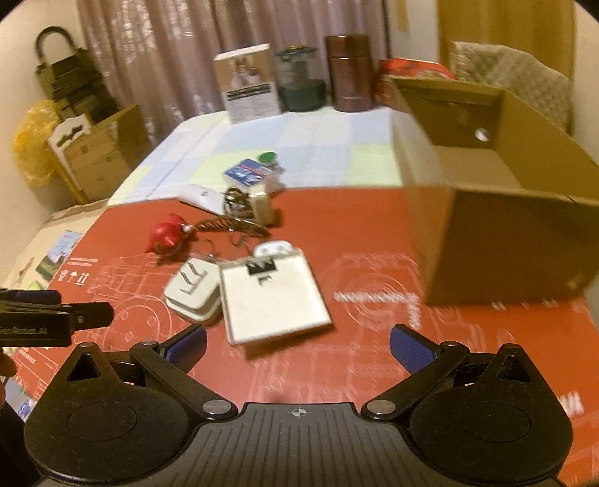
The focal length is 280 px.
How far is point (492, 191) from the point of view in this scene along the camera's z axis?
14.1 centimetres

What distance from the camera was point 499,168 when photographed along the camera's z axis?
367 millimetres

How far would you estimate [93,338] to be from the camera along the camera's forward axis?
0.270 m

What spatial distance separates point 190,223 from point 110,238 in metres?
0.169

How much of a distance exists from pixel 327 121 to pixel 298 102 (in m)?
0.109

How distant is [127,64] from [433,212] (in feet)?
6.684

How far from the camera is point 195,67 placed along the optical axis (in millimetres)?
1301

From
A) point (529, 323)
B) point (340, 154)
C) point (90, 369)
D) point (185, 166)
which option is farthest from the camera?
point (185, 166)

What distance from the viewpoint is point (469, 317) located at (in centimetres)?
22.2

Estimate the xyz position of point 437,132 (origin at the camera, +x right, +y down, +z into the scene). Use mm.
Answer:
(243, -221, 411)

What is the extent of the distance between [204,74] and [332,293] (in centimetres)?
166.7

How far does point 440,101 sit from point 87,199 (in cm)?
159.1

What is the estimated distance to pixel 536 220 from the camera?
5.71 inches

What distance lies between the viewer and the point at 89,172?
1.060m

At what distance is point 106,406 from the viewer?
0.157 ft

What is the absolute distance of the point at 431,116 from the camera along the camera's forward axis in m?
0.393

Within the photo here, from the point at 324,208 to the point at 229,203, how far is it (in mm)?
125

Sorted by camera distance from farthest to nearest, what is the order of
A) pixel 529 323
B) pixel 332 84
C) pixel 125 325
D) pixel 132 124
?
pixel 132 124
pixel 332 84
pixel 125 325
pixel 529 323

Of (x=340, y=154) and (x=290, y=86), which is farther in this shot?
(x=290, y=86)

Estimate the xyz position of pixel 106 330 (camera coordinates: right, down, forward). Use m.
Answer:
(-0.234, 0.087, 0.277)

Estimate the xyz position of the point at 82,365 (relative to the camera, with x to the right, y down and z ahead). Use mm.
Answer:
(-68, 34, 65)

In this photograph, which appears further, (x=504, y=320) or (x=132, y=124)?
(x=132, y=124)

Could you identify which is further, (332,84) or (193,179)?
(332,84)
